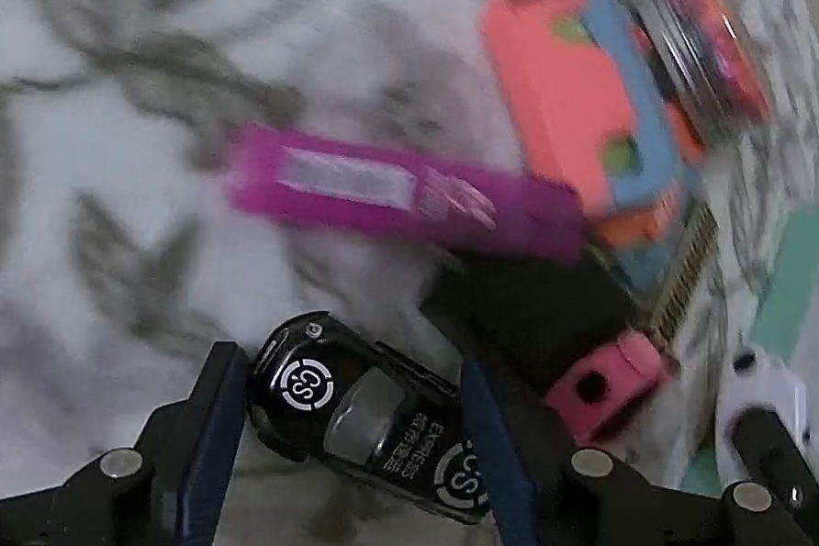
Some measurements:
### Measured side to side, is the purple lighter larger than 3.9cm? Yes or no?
No.

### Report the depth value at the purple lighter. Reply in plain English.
11.8cm from the camera.

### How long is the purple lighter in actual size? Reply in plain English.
Maybe 7.9cm.

